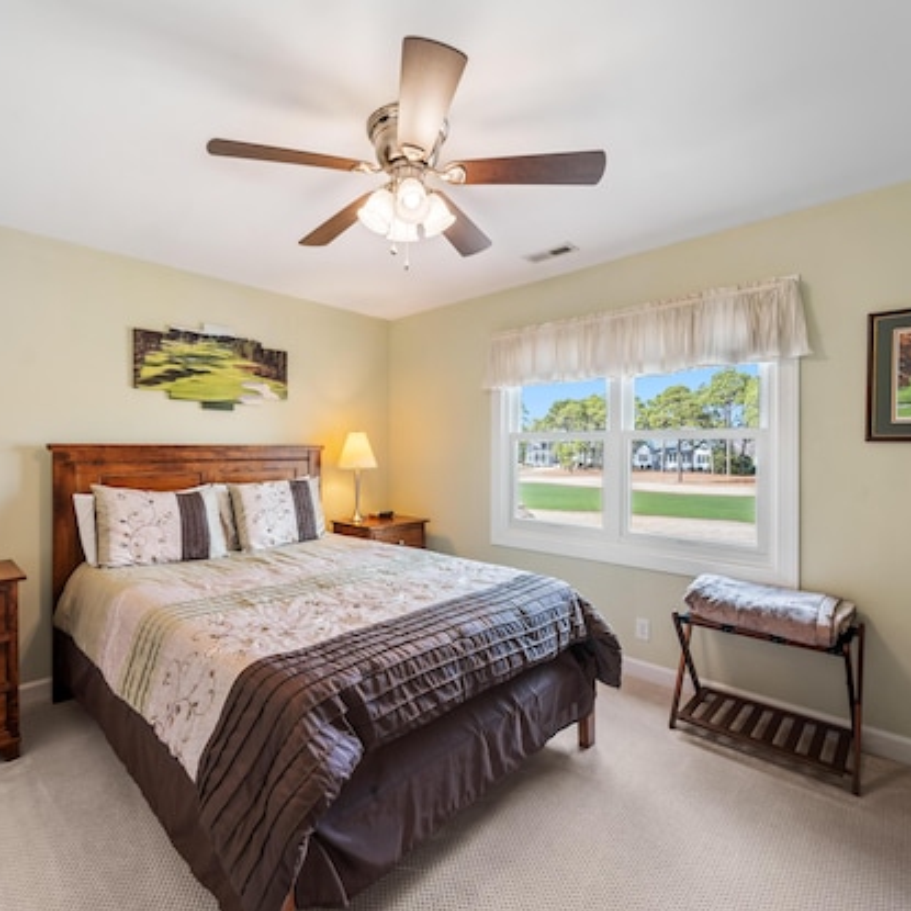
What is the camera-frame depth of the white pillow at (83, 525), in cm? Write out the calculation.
Edge pixels: (84, 493), (88, 564)
Real span across the view ≈ 37.6 cm
Span in pixels = sqrt((88 - 84)^2 + (564 - 493)^2) = 71 px
Focal length ≈ 530 px
Distance from the camera = focal length * real span / span in pixels = 530 * 37.6 / 71 = 280.7 cm
